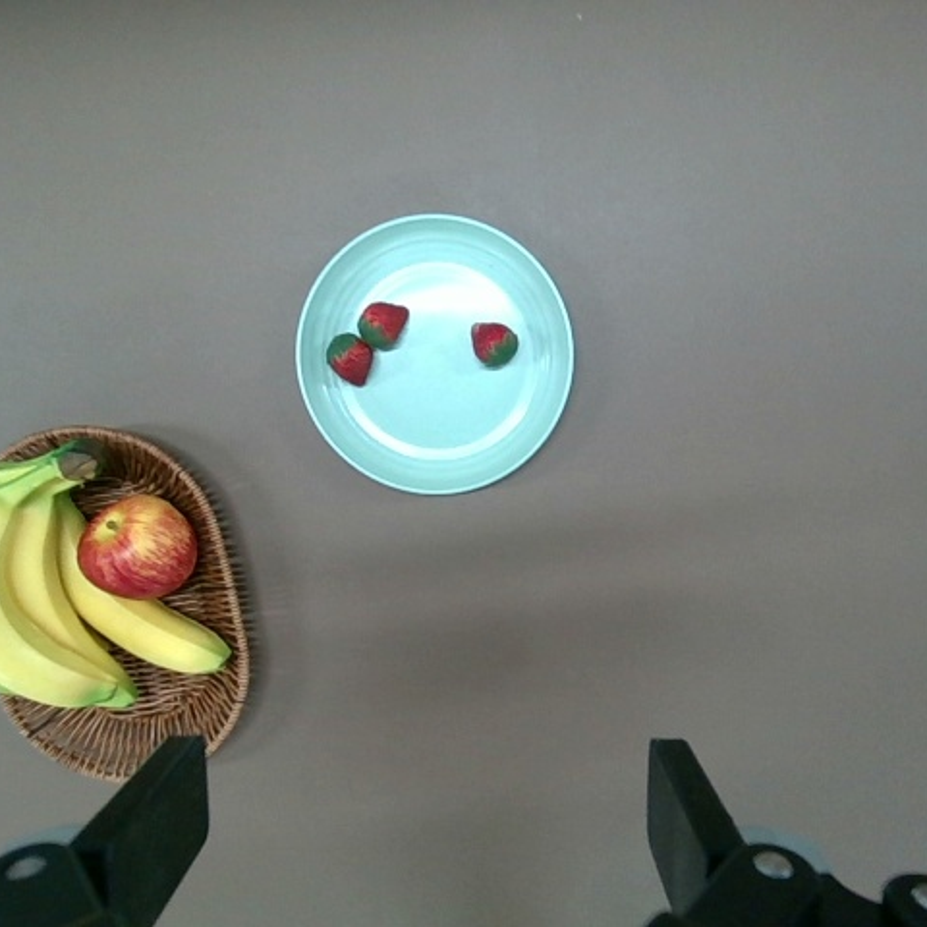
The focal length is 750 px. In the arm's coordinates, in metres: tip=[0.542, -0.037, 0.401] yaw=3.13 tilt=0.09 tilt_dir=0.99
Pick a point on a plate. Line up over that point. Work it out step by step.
Plate: pixel (431, 435)
Going straight down, the gripper lands at: (489, 469)
Offset right in the image ≈ -0.043 m
Offset up in the image ≈ 0.024 m
Image right, in the arm's axes = (cos(yaw), sin(yaw)) = (cos(3.13), sin(3.13)) = (-1.000, 0.012)
Image up, in the arm's axes = (-sin(yaw), cos(yaw)) = (-0.012, -1.000)
Move = offset right * image right + offset up * image up = -0.043 * (-1.000, 0.012) + 0.024 * (-0.012, -1.000) = (0.043, -0.025) m
Target = tip + move = (0.542, -0.037) + (0.043, -0.025) = (0.585, -0.062) m
Distance to move = sqrt(0.043^2 + (-0.025)^2) = 0.050 m
Lined up before moving (within 0.02 m)? 0.050 >= 0.02, so no
